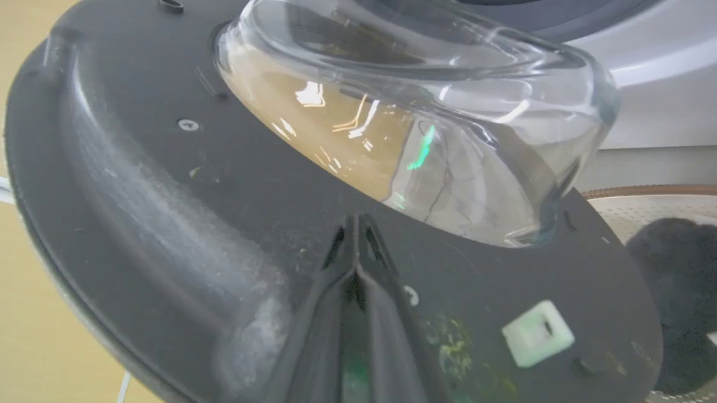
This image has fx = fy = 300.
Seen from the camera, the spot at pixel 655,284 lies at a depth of 0.338 m.
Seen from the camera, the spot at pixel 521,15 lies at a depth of 0.330 m.
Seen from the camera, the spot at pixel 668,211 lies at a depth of 0.342 m.
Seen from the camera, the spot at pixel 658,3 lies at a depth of 0.218 m.
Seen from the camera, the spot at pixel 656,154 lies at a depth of 0.448 m.
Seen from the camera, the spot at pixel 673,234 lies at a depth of 0.335 m.
